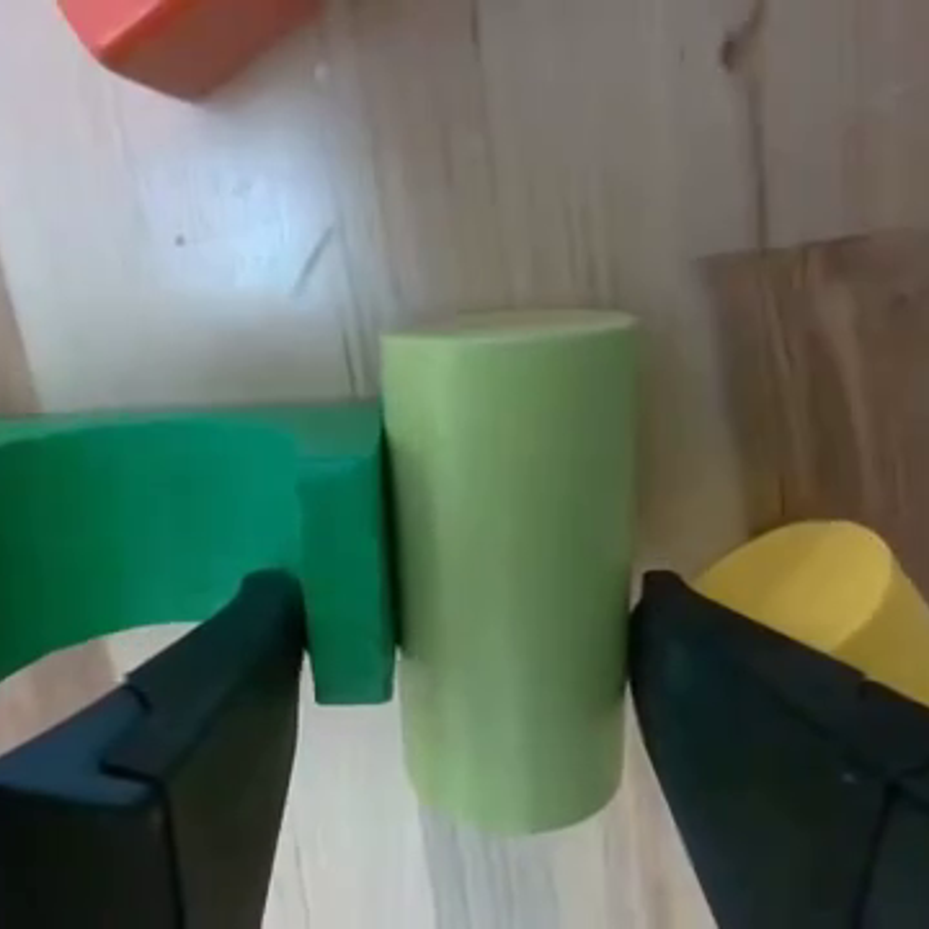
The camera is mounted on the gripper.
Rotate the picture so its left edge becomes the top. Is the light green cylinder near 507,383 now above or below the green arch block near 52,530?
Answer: Below
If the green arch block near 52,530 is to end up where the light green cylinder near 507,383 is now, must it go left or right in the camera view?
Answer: Right
